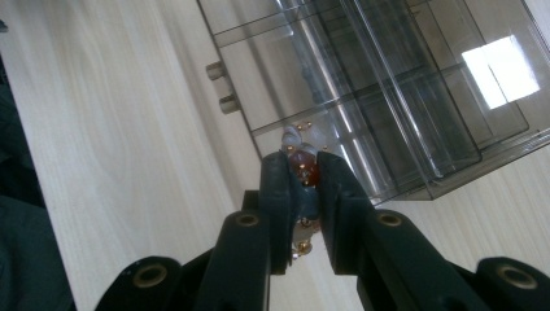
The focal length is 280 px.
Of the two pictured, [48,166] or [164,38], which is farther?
[164,38]

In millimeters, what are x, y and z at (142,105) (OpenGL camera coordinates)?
(-123, 46, -261)

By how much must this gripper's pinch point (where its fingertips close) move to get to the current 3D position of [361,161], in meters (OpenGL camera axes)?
(0.053, 0.002, -0.089)

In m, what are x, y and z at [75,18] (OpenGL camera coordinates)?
(-0.189, 0.130, -0.267)

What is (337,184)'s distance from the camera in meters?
0.078

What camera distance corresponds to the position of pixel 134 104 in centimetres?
26.0

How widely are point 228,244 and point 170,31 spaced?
0.272 metres

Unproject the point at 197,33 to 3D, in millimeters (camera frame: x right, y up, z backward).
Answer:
(-76, 121, -277)

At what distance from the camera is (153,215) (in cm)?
24.7

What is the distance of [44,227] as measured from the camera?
29.4 cm

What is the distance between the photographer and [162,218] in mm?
247

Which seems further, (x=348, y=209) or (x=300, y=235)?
(x=300, y=235)

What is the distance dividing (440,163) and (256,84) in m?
0.174

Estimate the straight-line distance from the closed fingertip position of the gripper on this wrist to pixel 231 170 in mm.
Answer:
156

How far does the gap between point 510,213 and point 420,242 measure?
30.6 cm

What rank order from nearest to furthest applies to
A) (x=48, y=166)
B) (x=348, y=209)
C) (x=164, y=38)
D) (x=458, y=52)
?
1. (x=348, y=209)
2. (x=48, y=166)
3. (x=164, y=38)
4. (x=458, y=52)

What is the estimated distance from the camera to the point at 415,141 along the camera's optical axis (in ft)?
0.561

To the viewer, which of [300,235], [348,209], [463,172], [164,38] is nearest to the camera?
[348,209]

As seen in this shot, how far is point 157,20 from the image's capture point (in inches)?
10.82

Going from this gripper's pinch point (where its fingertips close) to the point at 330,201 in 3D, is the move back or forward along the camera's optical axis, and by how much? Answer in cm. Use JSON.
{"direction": "back", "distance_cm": 3.3}

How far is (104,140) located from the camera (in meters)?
0.252

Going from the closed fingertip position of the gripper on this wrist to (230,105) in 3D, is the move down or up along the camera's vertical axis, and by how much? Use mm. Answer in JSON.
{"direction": "up", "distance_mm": 39}

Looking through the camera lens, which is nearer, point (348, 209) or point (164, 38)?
point (348, 209)

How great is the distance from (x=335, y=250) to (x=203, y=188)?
0.196 metres

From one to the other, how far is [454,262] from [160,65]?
1.116ft

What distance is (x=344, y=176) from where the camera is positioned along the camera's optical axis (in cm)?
8.3

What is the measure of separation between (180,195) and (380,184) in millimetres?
168
